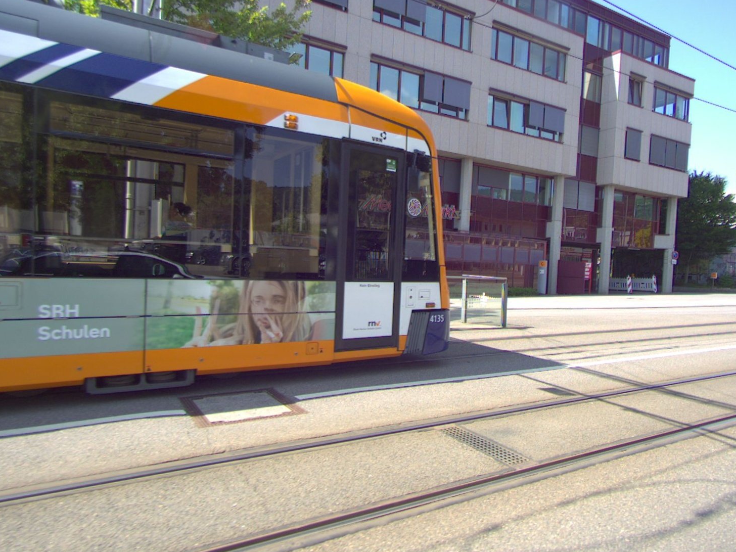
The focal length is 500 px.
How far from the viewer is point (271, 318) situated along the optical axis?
4954mm

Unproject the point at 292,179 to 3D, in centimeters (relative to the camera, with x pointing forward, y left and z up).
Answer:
(722, 110, 136)

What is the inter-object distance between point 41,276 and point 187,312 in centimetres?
118

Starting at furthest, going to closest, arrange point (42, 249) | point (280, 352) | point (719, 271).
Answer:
point (719, 271), point (280, 352), point (42, 249)

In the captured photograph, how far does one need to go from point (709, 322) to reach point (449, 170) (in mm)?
10029

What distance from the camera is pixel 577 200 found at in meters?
33.3

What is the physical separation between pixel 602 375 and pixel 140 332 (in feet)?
17.1

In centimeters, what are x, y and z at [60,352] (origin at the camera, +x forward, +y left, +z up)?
(399, 249, -59)

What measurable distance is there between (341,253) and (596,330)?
7.11 meters

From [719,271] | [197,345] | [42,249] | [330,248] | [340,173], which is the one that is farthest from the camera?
[719,271]

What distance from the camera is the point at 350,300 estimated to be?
5.46 meters

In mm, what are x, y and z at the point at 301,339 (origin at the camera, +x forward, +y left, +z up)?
(5130, 692, -628)

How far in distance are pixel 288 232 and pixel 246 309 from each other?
8.53 ft

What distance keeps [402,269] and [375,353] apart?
1.11 m

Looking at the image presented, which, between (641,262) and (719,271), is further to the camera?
(641,262)

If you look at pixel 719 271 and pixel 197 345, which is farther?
pixel 719 271

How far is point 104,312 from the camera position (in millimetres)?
4174

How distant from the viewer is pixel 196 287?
4565mm

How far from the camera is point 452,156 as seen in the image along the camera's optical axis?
6.10 meters

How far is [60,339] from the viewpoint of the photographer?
401cm

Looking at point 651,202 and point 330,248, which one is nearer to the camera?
point 330,248

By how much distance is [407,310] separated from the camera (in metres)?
5.94

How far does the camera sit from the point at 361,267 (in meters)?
5.47
